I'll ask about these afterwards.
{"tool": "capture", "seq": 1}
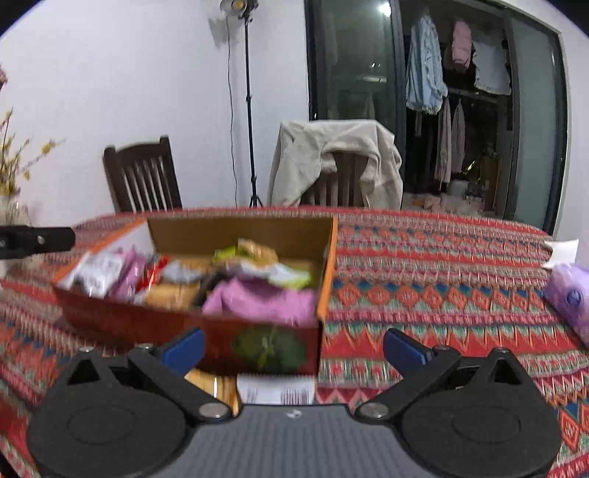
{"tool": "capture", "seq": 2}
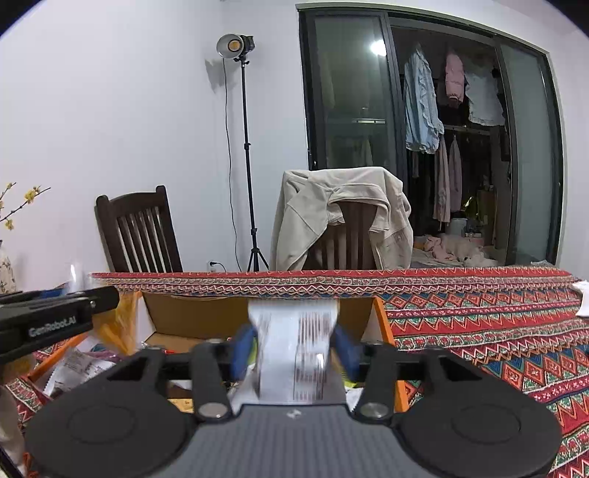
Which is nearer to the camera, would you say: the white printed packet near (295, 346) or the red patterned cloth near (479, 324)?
The white printed packet
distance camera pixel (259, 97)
1.559 meters
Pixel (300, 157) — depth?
1.734 meters
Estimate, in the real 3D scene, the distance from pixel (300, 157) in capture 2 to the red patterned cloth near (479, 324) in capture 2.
1.635 meters
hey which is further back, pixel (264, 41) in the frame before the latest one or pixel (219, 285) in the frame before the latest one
Pixel (264, 41) in the frame before the latest one
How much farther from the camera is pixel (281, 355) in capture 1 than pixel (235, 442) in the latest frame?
0.156 meters
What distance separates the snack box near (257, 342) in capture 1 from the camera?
0.198 meters
